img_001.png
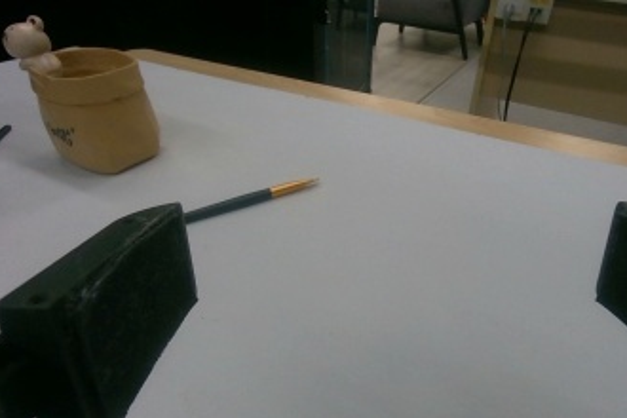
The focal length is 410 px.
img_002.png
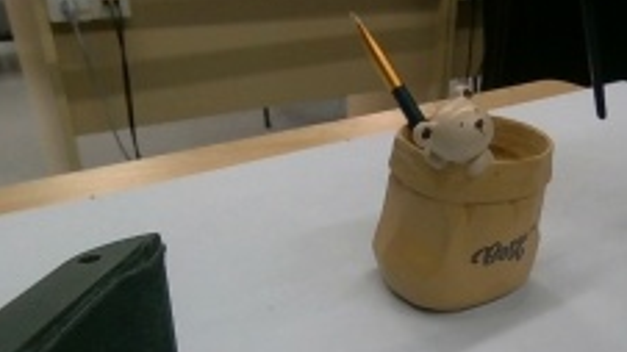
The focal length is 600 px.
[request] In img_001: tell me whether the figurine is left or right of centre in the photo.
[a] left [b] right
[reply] [a] left
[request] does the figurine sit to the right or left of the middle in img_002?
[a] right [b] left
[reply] [a] right
